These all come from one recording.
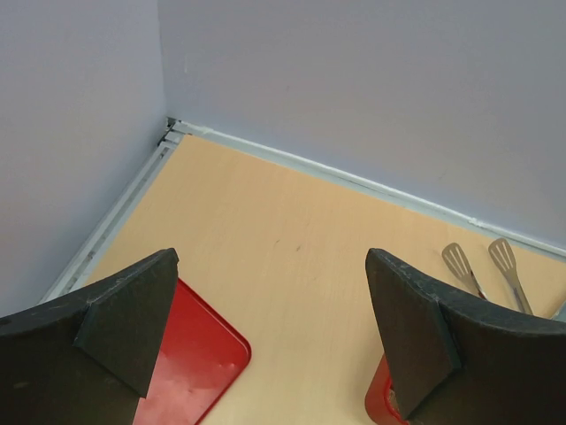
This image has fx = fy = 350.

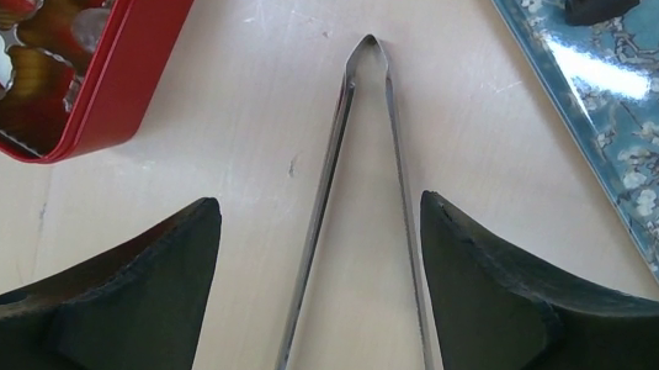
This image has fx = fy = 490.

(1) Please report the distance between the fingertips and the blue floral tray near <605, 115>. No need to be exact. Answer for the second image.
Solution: 16 cm.
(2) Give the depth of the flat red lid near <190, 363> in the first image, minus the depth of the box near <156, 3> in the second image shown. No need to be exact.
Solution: 19 cm.
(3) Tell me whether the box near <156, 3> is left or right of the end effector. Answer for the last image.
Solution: Left.
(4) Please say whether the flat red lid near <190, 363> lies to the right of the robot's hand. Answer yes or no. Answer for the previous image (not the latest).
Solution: No.
